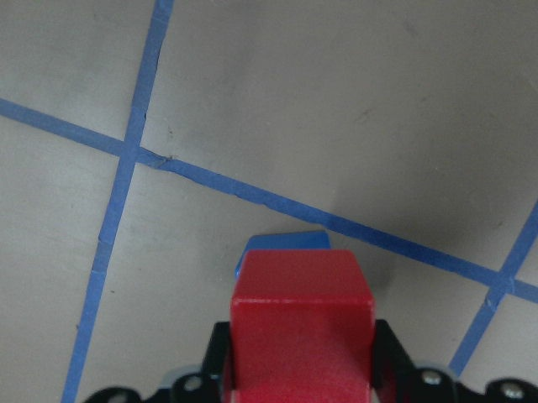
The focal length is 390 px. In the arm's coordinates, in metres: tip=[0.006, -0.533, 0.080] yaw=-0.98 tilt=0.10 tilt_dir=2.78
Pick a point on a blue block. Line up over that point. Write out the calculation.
Blue block: pixel (314, 239)
Going straight down, the gripper lands at: (299, 342)
Error right in the picture ~ 0.008 m
Error up in the picture ~ 0.023 m
Picture right, in the arm's axes = (cos(yaw), sin(yaw)) = (cos(-0.98), sin(-0.98)) = (0.557, -0.830)
Picture up, in the arm's axes = (-sin(yaw), cos(yaw)) = (0.830, 0.557)
Move = error right * picture right + error up * picture up = 0.008 * (0.557, -0.830) + 0.023 * (0.830, 0.557) = (0.024, 0.006) m
Goal = tip + move = (0.006, -0.533) + (0.024, 0.006) = (0.030, -0.527) m
Distance to move = sqrt(0.024**2 + 0.006**2) = 0.025 m
Lined up before moving (within 0.02 m)? 0.025 >= 0.02, so no
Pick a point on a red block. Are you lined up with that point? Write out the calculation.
Red block: pixel (303, 319)
Going straight down, the gripper lands at: (299, 342)
Error right in the picture ~ 0.002 m
Error up in the picture ~ 0.019 m
Picture right, in the arm's axes = (cos(yaw), sin(yaw)) = (cos(-0.98), sin(-0.98)) = (0.557, -0.830)
Picture up, in the arm's axes = (-sin(yaw), cos(yaw)) = (0.830, 0.557)
Move = error right * picture right + error up * picture up = 0.002 * (0.557, -0.830) + 0.019 * (0.830, 0.557) = (0.017, 0.009) m
Goal = tip + move = (0.006, -0.533) + (0.017, 0.009) = (0.023, -0.524) m
Distance to move = sqrt(0.017**2 + 0.009**2) = 0.019 m
Lined up (within 0.02 m)? 0.019 < 0.02, so yes
